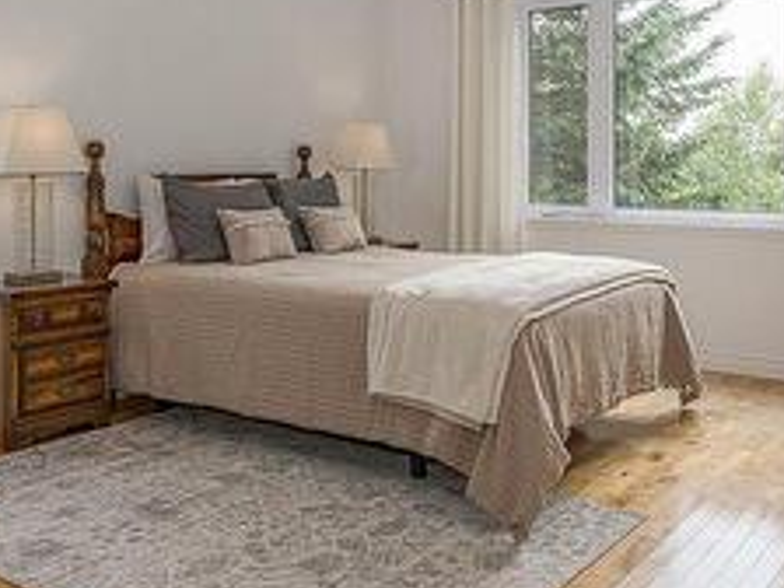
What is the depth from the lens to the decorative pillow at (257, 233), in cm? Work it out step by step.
Opposite edges: (222, 236), (292, 236)
True span across the view ≈ 31.8 cm
Span in the image = 292 − 222 = 70 px
Focal length ≈ 940 px
Distance = focal length × true span / span in the image = 940 × 31.8 / 70 = 427.0 cm
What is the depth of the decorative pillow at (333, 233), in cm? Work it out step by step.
Opposite edges: (304, 230), (363, 230)
True span across the view ≈ 29.4 cm
Span in the image = 363 − 304 = 59 px
Distance = focal length × true span / span in the image = 940 × 29.4 / 59 = 468.4 cm
